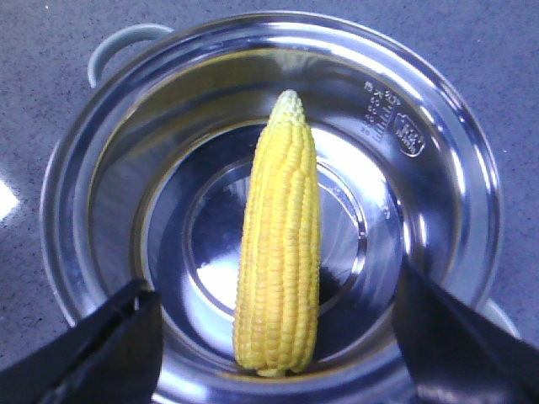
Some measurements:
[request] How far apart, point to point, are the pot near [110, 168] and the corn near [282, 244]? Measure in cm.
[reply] ~11.1 centimeters
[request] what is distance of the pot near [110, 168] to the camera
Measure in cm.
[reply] ~24.6 centimeters
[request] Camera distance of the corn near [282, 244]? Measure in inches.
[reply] ~8.8 inches
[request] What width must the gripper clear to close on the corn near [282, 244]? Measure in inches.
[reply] ~1.8 inches
